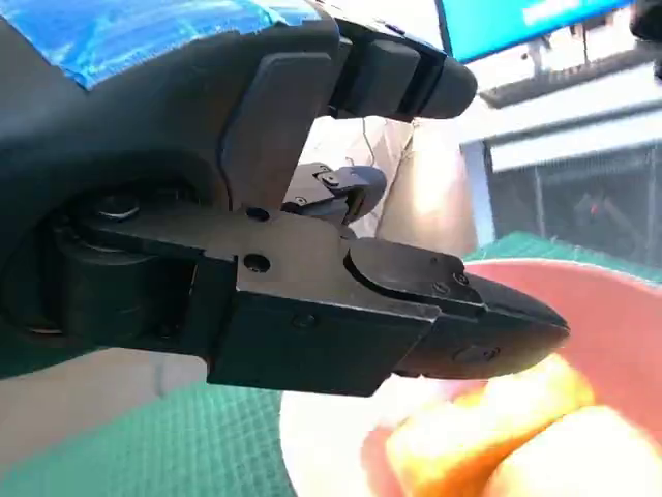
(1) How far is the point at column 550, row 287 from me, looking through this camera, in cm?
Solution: I'd estimate 24.7 cm.
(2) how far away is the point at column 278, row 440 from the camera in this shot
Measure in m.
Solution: Roughly 0.313 m from the viewpoint.
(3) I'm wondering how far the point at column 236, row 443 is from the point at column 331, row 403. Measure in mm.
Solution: Best guess: 148 mm.
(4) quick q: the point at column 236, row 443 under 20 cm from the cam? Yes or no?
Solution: no
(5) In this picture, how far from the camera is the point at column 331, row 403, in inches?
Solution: Approximately 8.5 in.
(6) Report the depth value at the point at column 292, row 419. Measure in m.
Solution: Roughly 0.186 m.
